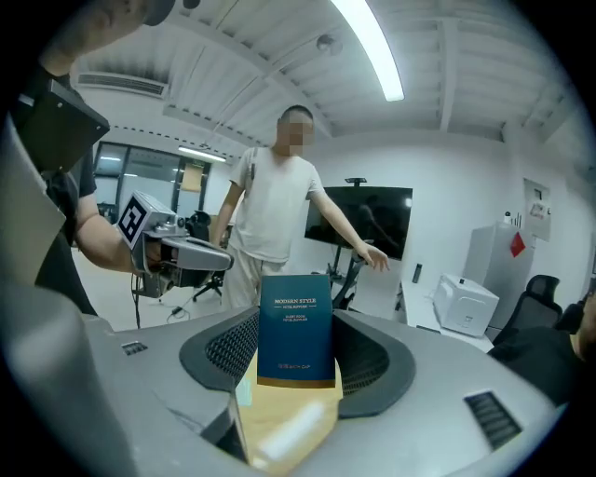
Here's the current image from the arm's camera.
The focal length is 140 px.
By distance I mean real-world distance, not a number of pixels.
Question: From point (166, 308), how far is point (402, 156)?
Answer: My estimate is 5555 millimeters.

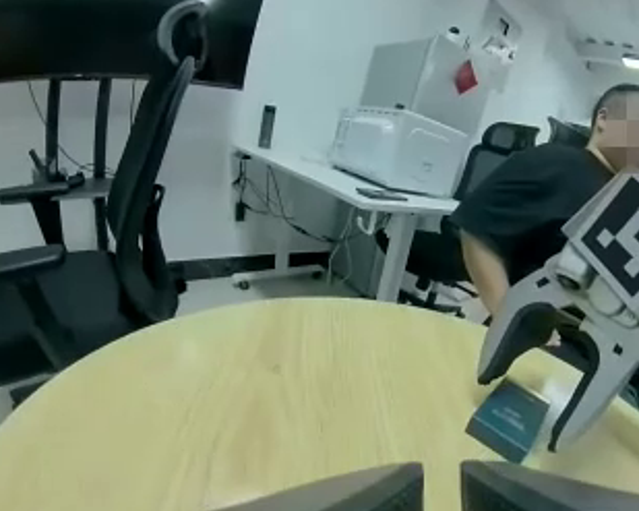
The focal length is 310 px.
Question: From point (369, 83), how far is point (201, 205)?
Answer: My estimate is 1712 millimeters.

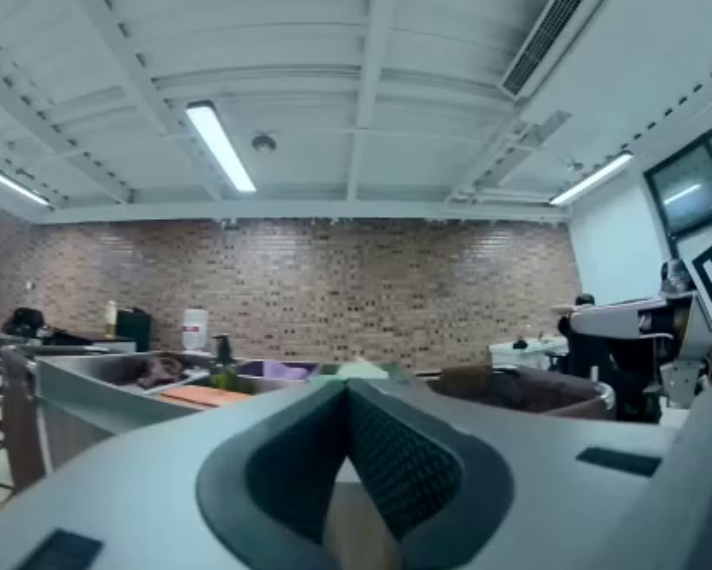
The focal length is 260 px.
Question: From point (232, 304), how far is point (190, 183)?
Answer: My estimate is 2524 millimeters.

